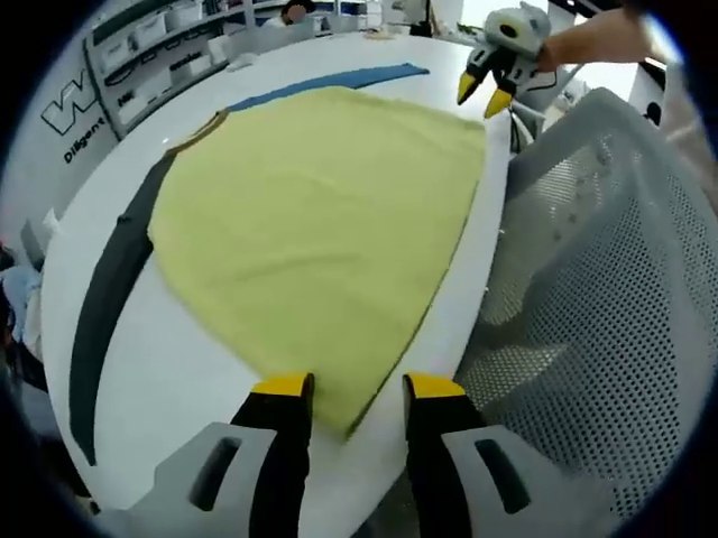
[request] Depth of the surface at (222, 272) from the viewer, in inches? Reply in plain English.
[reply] The surface at (222, 272) appears at a camera distance of 6 inches.
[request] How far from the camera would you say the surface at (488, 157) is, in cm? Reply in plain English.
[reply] The distance from the camera to the surface at (488, 157) is 22 centimetres.
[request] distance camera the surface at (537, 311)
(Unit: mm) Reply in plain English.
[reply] From where the picture was taken, the surface at (537, 311) is about 114 millimetres away.
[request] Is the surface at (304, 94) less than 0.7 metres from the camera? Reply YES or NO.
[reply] YES
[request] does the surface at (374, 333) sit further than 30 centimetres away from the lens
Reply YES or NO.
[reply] NO
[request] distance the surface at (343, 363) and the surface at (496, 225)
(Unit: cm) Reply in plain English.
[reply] The surface at (343, 363) and the surface at (496, 225) sit about 16 centimetres from each other.
